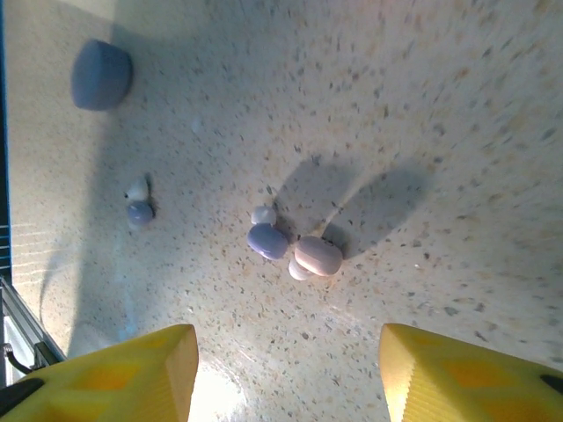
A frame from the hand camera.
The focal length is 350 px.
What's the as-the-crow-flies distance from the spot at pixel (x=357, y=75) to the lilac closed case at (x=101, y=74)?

Looks like 19 centimeters.

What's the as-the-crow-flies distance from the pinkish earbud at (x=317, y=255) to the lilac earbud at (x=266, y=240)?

Looks like 3 centimeters.

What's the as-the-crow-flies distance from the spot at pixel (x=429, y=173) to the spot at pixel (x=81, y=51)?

Looks like 26 centimeters.

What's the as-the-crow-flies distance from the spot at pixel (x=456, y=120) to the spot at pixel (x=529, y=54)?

Looks like 3 centimeters.

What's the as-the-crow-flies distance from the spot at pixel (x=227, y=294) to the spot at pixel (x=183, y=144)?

Looks like 10 centimeters.

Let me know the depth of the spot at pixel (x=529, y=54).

Its depth is about 10 centimeters.

